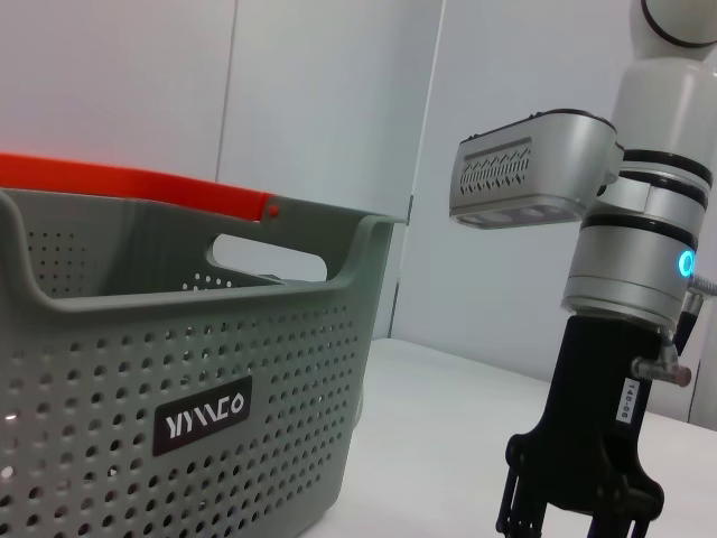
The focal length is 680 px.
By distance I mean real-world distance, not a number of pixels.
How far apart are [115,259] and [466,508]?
32.2 centimetres

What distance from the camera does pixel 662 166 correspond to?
32.6cm

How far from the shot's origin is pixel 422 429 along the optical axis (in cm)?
62.5

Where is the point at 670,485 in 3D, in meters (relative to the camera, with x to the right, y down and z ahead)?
(0.271, 0.181, 0.587)

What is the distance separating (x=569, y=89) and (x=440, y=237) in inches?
9.84

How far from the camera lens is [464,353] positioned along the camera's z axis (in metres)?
0.944

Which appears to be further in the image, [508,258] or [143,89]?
[508,258]

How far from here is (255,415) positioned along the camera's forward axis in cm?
32.9

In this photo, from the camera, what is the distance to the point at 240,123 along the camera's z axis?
0.643 m

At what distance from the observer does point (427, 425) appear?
2.102ft

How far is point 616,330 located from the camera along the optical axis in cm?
31.7

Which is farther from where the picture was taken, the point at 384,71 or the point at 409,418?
the point at 384,71

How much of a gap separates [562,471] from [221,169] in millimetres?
431

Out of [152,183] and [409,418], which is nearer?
[152,183]

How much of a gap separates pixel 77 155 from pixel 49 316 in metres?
0.321

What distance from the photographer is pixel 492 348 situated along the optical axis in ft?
3.035

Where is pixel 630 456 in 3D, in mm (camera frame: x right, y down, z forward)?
(126, 83, 312)
